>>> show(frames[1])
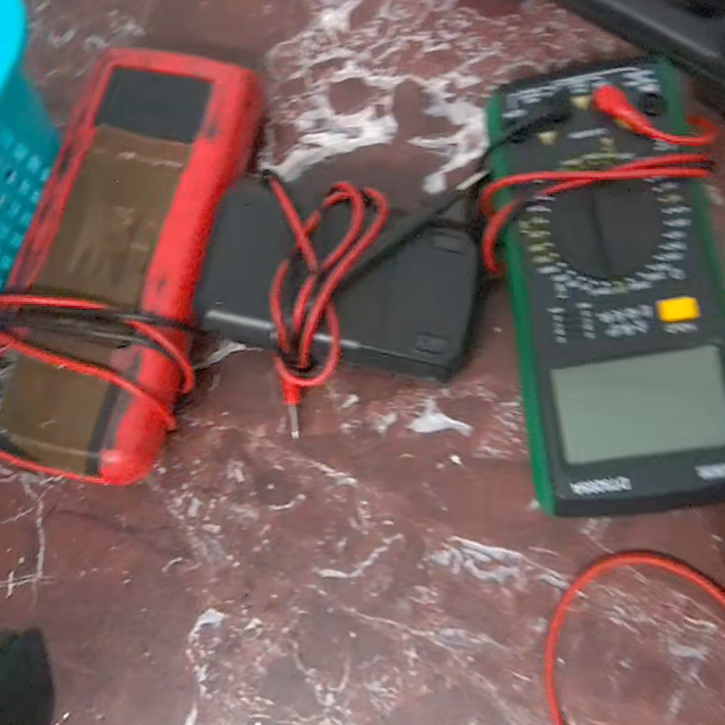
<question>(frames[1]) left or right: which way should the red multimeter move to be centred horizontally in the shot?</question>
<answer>right</answer>
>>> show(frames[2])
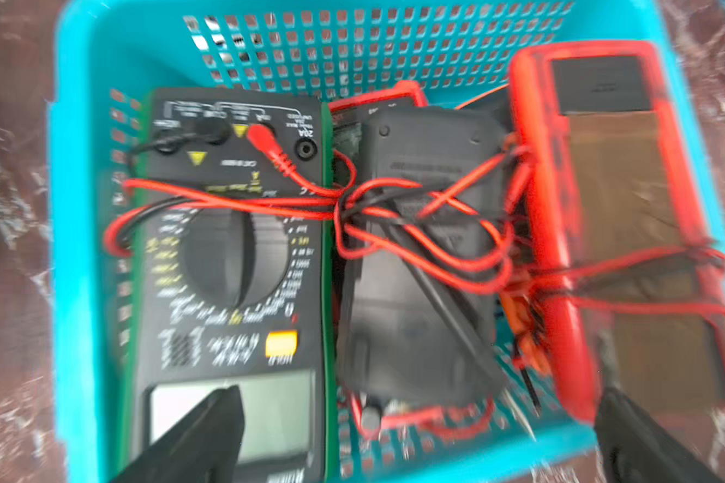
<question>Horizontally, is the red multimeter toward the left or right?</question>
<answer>right</answer>
